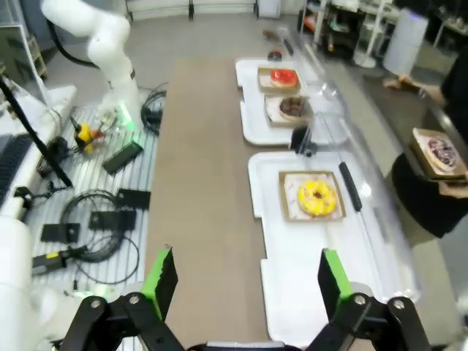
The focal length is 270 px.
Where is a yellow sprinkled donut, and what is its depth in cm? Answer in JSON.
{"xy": [316, 197], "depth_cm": 59.8}
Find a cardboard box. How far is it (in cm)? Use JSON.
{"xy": [327, 175], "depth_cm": 64.0}
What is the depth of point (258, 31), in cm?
313.7
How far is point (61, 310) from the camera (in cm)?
38.2
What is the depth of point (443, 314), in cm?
115.1
